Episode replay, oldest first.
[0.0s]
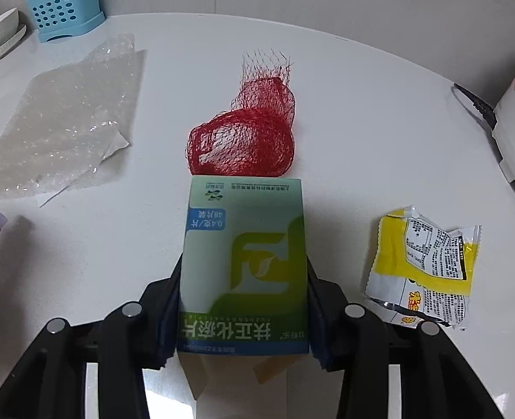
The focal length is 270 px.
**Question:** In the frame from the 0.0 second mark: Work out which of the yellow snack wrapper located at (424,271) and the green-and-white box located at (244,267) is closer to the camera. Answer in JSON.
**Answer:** {"estimate": "green-and-white box"}

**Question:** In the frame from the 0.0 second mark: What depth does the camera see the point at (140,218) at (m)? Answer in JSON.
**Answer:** {"estimate_m": 0.174}

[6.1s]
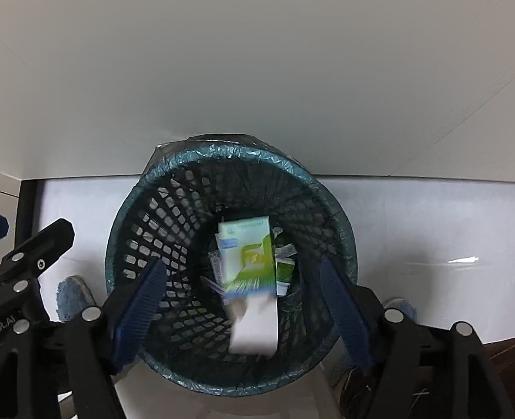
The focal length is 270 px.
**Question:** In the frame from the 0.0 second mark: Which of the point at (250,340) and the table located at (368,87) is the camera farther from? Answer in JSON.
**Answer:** {"estimate": "table located at (368,87)"}

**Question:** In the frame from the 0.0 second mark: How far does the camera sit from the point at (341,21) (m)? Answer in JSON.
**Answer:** {"estimate_m": 0.320}

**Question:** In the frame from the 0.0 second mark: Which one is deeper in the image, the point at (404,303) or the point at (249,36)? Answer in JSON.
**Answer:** {"estimate": "point at (249,36)"}

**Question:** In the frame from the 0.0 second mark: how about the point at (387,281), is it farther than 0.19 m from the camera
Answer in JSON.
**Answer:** {"estimate": false}

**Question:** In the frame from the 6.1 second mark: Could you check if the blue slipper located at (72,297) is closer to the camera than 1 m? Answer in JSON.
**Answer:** {"estimate": true}

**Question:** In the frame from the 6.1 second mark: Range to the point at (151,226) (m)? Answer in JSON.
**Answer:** {"estimate_m": 0.331}

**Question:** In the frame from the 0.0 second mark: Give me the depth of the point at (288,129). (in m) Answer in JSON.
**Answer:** {"estimate_m": 0.161}

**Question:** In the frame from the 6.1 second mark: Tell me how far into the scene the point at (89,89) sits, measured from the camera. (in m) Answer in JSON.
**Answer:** {"estimate_m": 0.172}

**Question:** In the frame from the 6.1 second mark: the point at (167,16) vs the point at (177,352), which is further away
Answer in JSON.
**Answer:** {"estimate": "point at (177,352)"}

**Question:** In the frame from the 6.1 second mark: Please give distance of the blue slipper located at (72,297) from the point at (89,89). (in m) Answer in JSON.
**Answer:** {"estimate_m": 0.514}

